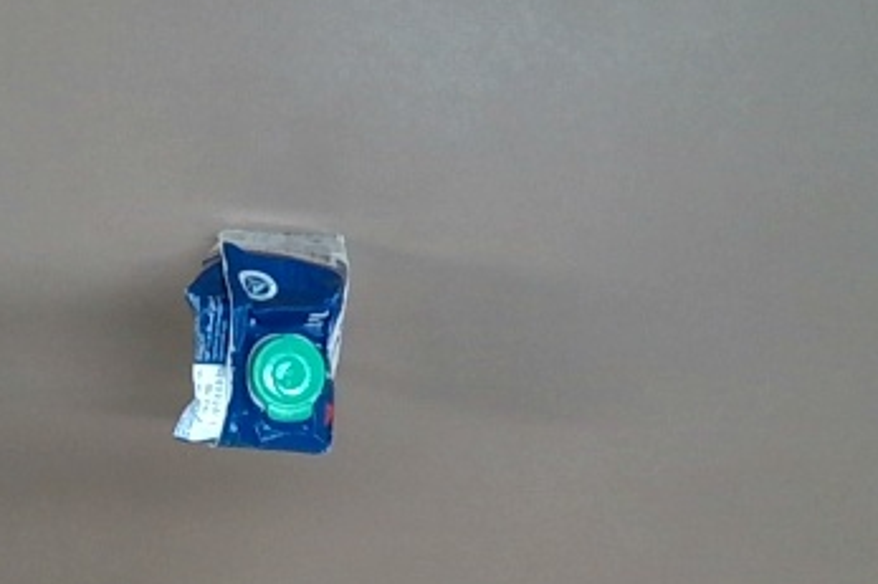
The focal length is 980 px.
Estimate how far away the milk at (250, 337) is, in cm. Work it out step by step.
Physical span ≈ 5.9 cm
Edges: (197, 333), (338, 346)
Span in pixels = sqrt((338 - 197)^2 + (346 - 333)^2) = 142 px
Depth = focal length * physical span / span in pixels = 980 * 5.9 / 142 = 40.7 cm
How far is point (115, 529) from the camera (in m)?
0.63
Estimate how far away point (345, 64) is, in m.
0.56
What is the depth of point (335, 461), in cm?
61.9
